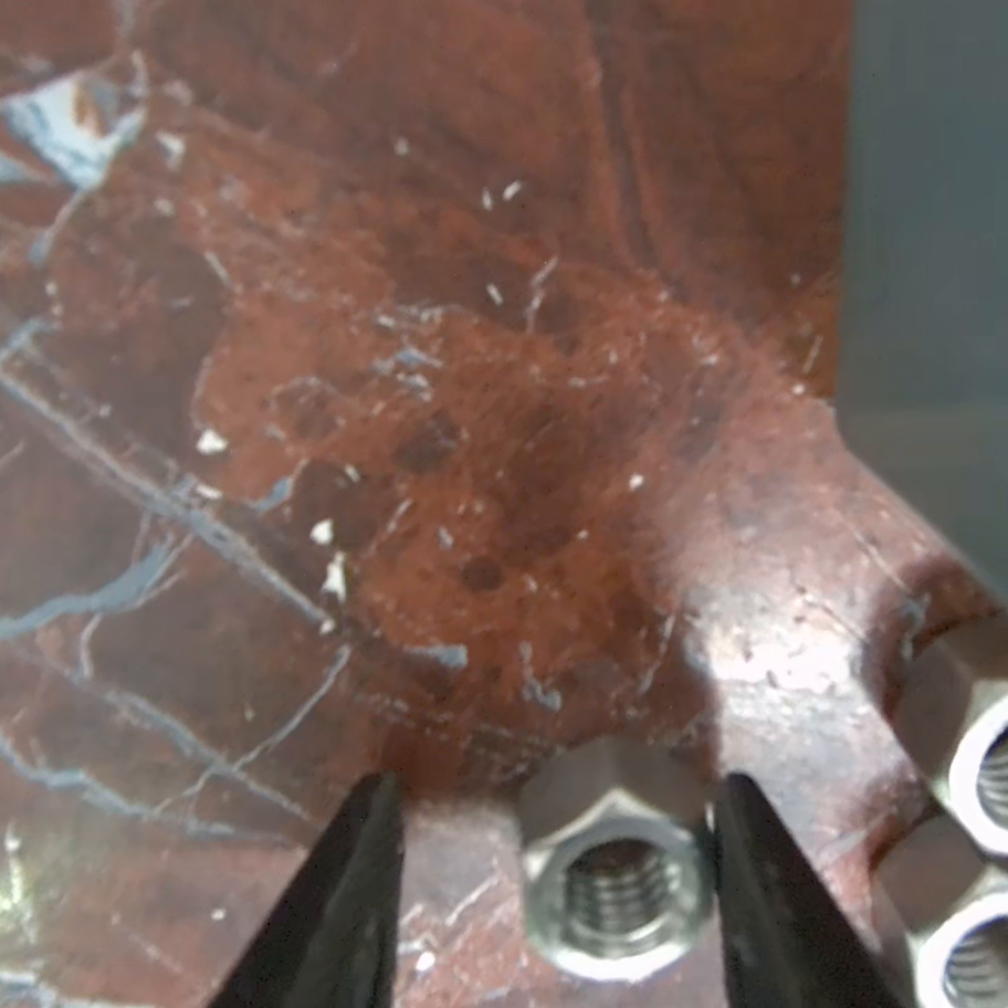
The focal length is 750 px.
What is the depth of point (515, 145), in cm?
7.9
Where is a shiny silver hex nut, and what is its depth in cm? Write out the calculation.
Location: (611, 807)
Endpoints: (522, 865), (708, 853)
Apparent size = sqrt((708 - 522)**2 + (865 - 853)**2) = 186 px
Physical size ~ 2.3 cm
Depth = focal length * physical size / apparent size = 750 * 2.3 / 186 = 9.3 cm
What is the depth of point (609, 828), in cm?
9.0
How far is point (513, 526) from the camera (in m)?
0.09
